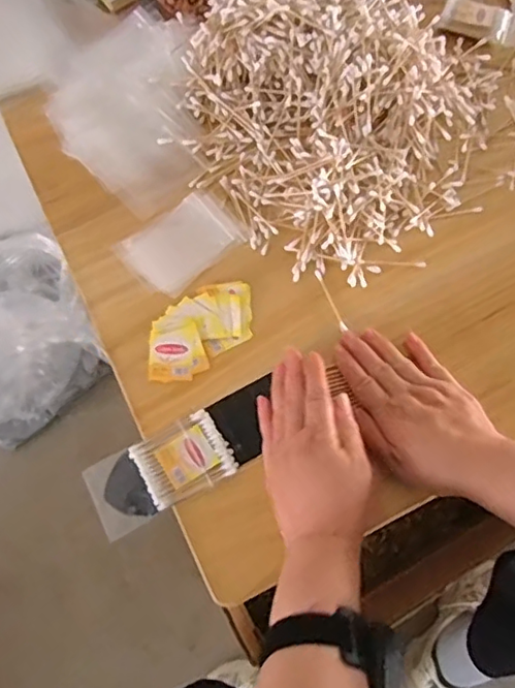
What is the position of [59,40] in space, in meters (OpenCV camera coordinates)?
(-0.221, -0.338, 0.681)

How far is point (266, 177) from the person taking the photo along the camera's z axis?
2.047 feet

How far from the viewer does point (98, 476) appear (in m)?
0.513

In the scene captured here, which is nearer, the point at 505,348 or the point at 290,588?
the point at 290,588

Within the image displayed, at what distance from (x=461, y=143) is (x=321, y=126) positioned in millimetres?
150

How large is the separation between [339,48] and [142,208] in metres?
0.256

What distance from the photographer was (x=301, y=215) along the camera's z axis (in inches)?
22.94

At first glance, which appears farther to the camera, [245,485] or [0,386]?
[0,386]

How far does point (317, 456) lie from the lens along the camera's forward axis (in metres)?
0.452

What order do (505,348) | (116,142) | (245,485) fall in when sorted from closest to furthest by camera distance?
(245,485) < (505,348) < (116,142)

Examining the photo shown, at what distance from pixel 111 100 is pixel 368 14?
280 millimetres

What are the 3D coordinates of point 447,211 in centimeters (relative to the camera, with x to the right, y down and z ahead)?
(19.2, -13.4, 61.0)

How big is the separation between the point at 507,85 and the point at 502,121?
0.176ft

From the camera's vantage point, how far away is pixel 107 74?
661mm

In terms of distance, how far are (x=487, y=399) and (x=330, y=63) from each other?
37.0 cm

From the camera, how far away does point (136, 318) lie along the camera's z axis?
56.9cm

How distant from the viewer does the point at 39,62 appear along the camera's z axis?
673 mm

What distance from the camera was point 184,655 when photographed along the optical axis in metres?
0.949

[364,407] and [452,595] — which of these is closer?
[364,407]

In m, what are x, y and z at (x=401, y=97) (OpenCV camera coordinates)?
(0.150, -0.255, 0.628)

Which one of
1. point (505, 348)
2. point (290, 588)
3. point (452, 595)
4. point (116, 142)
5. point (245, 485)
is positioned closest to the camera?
point (290, 588)

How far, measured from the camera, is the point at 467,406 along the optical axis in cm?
49.8

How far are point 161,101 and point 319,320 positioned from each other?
0.299 metres
